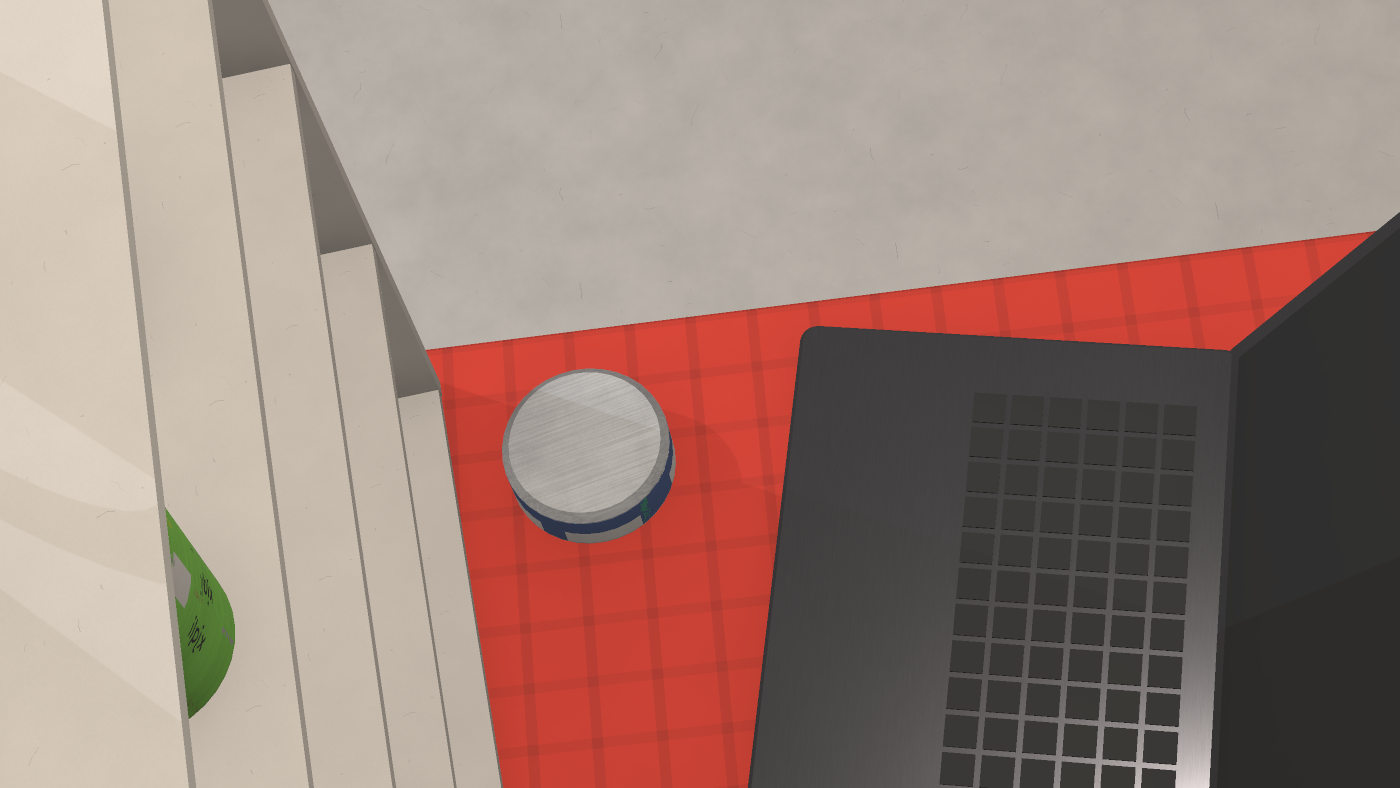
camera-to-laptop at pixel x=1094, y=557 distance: 1.5 m
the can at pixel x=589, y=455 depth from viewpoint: 1.5 m
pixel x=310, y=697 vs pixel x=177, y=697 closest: pixel x=177, y=697
